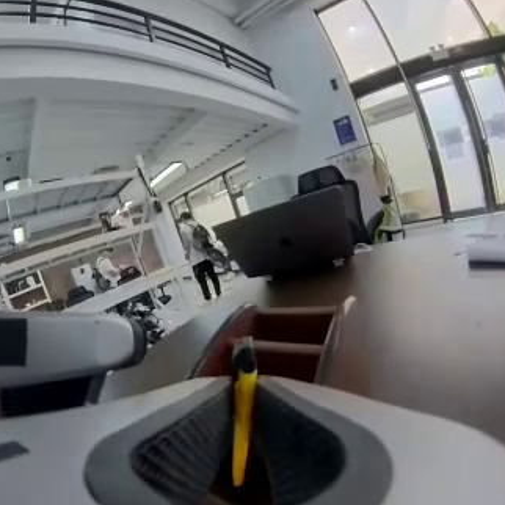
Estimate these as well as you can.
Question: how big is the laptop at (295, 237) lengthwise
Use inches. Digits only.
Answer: 11.5

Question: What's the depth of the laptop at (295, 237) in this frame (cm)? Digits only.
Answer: 53.4

